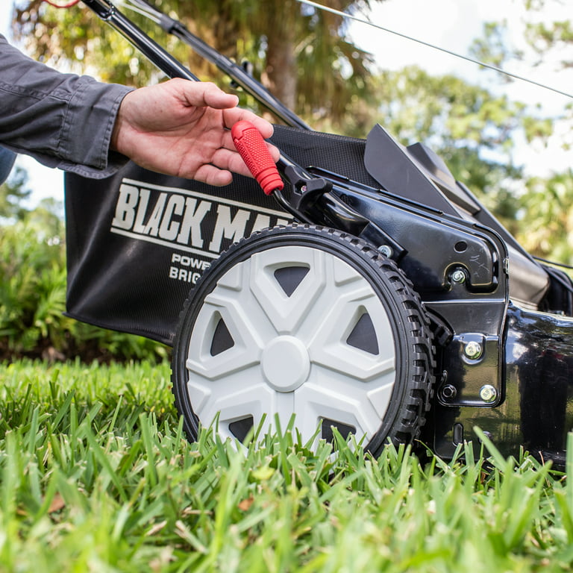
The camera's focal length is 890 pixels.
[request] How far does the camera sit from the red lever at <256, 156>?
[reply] 97.7 cm
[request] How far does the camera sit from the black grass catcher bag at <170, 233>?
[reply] 113.1 cm
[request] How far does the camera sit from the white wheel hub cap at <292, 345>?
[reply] 90.2 cm
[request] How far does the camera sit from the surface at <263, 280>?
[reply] 93.3 cm
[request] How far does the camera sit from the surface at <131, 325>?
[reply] 119.1 cm
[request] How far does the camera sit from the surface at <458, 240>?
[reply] 90.9 cm
